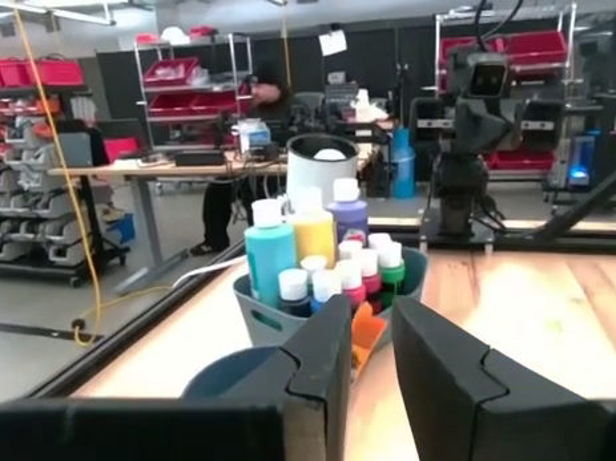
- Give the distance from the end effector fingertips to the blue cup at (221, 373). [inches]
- 6.4 in.
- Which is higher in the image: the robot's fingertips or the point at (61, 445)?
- The robot's fingertips.
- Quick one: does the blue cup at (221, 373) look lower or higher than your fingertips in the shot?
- Lower.
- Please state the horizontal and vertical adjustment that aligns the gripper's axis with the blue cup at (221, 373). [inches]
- 2.9 in left, 3.9 in down.
